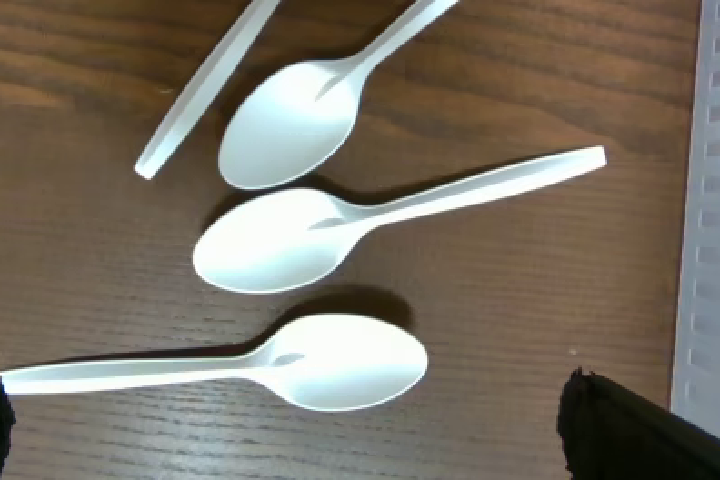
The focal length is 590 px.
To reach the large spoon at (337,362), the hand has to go right.
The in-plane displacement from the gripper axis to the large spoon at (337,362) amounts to 23 mm right and 83 mm down.
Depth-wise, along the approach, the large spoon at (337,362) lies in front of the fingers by 104 mm.
